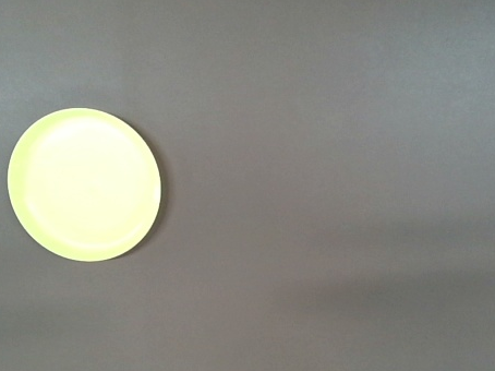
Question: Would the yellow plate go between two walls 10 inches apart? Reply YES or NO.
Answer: YES

